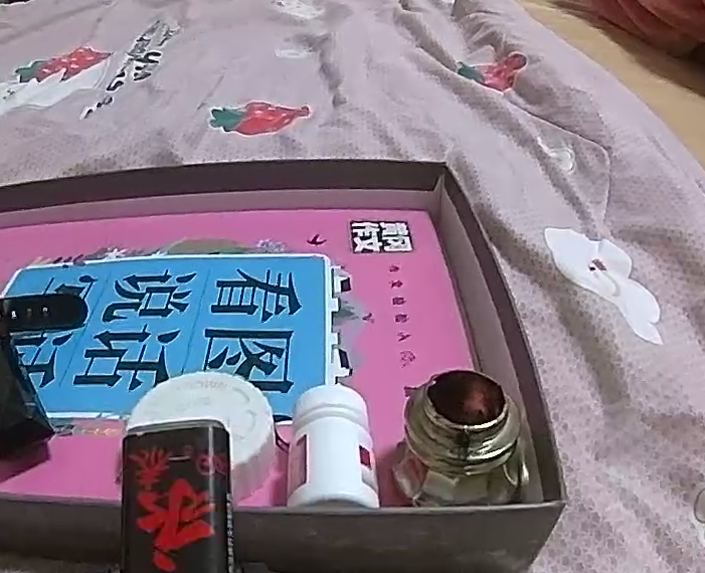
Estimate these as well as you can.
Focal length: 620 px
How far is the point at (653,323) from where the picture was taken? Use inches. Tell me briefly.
Estimated at 11.8 inches.

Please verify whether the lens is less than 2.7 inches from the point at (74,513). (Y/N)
N

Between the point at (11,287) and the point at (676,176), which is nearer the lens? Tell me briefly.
the point at (11,287)

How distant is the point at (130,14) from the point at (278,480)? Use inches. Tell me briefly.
Around 27.3 inches.

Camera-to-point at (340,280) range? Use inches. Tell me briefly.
I'd estimate 11.6 inches.

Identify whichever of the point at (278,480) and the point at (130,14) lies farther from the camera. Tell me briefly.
Farther: the point at (130,14)

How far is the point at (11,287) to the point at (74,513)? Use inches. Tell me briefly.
About 7.2 inches apart.

